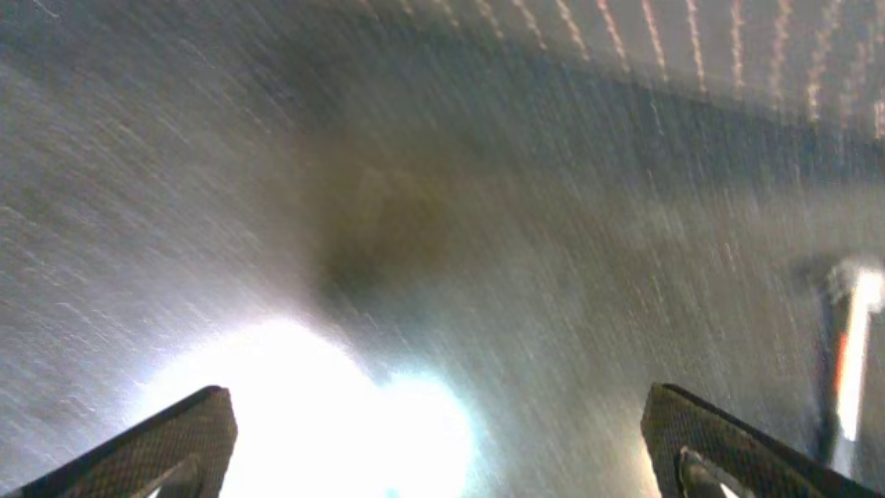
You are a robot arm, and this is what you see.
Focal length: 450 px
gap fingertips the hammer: 322 millimetres
